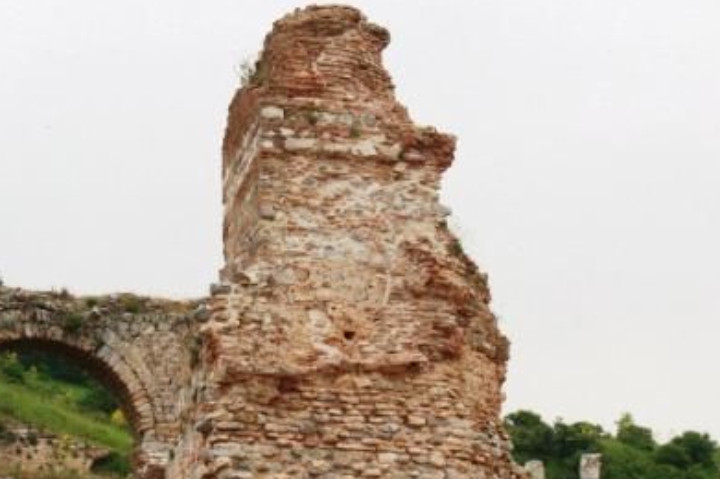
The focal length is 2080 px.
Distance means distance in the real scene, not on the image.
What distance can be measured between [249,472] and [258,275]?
2311mm

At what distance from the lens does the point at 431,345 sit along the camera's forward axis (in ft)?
74.5

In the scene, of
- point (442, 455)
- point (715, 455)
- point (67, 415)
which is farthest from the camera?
point (715, 455)

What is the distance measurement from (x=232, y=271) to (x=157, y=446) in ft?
36.3

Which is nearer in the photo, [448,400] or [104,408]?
[448,400]

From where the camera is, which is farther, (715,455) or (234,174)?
(715,455)

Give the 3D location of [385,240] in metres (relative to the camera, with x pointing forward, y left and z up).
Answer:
(23.05, -0.29, -0.01)

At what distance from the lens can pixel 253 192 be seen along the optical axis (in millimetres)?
23196

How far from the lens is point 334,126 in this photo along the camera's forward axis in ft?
76.3

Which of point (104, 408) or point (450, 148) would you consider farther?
point (104, 408)

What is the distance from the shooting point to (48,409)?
162ft

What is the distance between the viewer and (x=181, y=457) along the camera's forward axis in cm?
2289

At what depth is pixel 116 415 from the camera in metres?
54.9

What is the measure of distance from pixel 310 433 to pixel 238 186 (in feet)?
12.4

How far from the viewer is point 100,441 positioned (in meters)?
47.0

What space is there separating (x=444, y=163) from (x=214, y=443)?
444cm

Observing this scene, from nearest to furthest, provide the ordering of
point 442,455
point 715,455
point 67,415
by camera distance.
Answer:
point 442,455 → point 67,415 → point 715,455

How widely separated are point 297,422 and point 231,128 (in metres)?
4.69

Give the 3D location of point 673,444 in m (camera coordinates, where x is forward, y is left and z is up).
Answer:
(61.02, -9.17, -6.02)

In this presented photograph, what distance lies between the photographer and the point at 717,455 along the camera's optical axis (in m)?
61.5

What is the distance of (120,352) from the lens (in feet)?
114

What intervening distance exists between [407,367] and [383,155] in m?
2.47

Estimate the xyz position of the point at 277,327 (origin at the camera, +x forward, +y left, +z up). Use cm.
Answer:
(2215, 88, -93)
